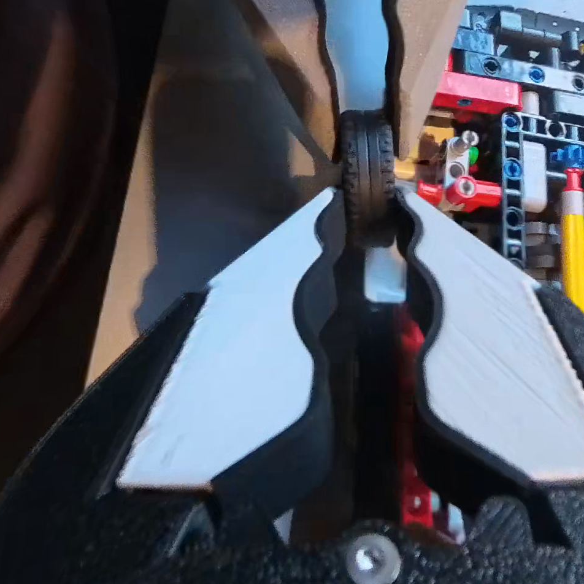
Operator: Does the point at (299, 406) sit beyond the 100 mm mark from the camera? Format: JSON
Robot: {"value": false}
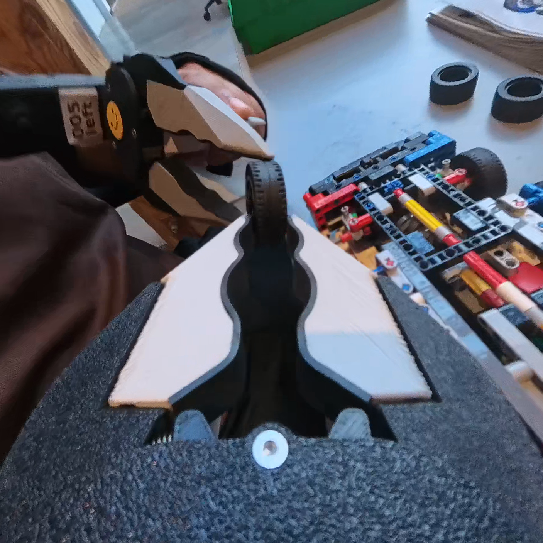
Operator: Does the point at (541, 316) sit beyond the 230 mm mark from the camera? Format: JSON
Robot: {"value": false}
